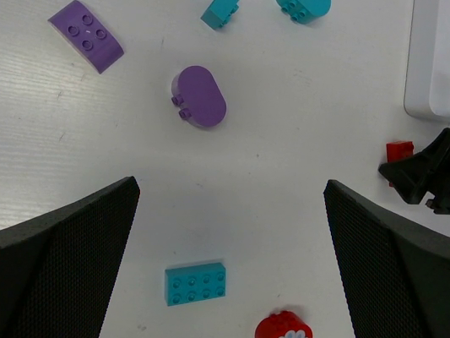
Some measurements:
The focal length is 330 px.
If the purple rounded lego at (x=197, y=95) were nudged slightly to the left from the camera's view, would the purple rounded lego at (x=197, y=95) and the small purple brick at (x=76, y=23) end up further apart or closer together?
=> Closer together.
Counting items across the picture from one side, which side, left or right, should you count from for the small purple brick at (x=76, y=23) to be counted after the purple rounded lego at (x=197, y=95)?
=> Right.
